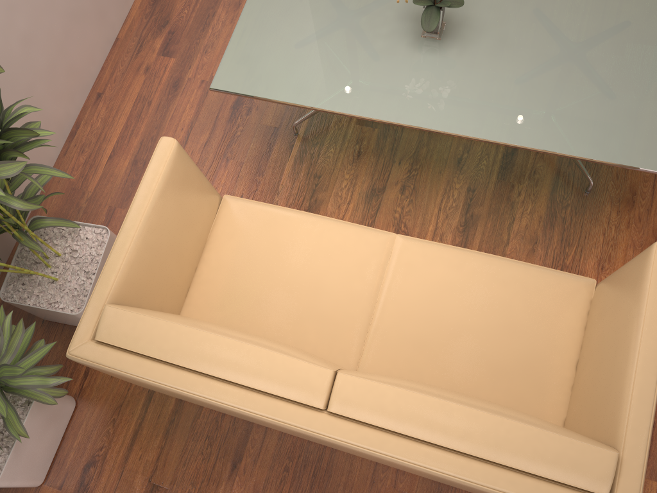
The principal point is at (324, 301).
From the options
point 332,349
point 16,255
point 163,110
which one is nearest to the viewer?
point 332,349

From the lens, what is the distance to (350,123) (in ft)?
9.56

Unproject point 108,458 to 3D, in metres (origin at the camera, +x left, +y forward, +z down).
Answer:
(0.97, 2.55, 0.70)

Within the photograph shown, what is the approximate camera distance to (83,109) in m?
3.18

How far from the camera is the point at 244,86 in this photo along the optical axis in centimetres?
238

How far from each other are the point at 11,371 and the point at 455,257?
1.68 m

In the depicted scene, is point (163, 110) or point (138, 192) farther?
point (163, 110)

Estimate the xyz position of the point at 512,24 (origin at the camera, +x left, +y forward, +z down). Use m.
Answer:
(-0.76, 2.29, -1.12)

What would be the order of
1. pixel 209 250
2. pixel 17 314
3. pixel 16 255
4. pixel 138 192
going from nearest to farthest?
pixel 138 192 < pixel 209 250 < pixel 16 255 < pixel 17 314

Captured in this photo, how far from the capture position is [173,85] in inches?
124

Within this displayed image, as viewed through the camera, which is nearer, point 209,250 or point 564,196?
point 209,250

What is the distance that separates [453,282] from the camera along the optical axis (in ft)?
7.01

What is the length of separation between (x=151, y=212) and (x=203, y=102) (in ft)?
4.33

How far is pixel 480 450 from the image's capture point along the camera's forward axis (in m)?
1.57

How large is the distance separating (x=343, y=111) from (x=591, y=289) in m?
1.17

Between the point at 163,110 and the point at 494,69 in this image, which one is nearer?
the point at 494,69

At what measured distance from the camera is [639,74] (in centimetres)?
215

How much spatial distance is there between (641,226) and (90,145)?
110 inches

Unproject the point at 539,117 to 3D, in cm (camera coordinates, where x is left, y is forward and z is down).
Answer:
(-82, 215, -70)

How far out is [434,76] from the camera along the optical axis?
227 centimetres

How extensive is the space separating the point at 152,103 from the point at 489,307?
2175 millimetres

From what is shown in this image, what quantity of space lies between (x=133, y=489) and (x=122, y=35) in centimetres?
253

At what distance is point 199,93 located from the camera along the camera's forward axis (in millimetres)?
3102
